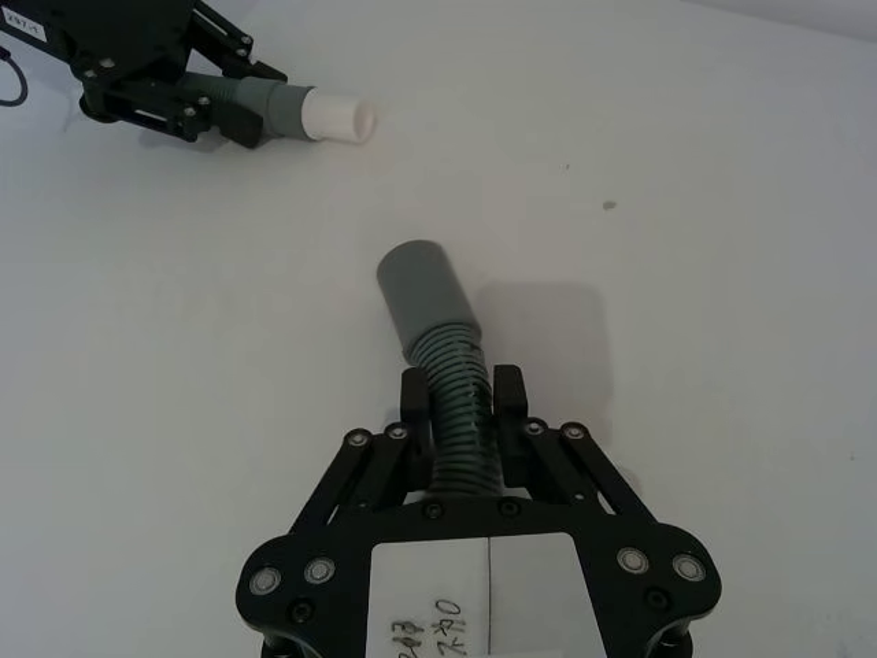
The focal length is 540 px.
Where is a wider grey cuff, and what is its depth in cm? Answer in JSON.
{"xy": [424, 291], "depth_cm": 18.9}
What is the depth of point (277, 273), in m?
0.238
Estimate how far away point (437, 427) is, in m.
0.168
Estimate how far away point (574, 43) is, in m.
0.266
